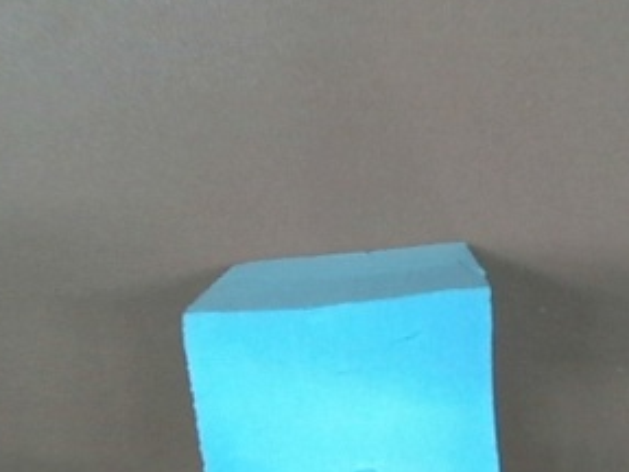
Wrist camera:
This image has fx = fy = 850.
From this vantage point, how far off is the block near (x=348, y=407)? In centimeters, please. 17.2 cm
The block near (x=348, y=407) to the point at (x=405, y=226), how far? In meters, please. 0.068 m
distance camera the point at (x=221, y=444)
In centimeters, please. 17.6 cm
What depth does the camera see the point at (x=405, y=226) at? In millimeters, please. 226 mm
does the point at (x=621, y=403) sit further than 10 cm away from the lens yes
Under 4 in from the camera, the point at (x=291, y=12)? no
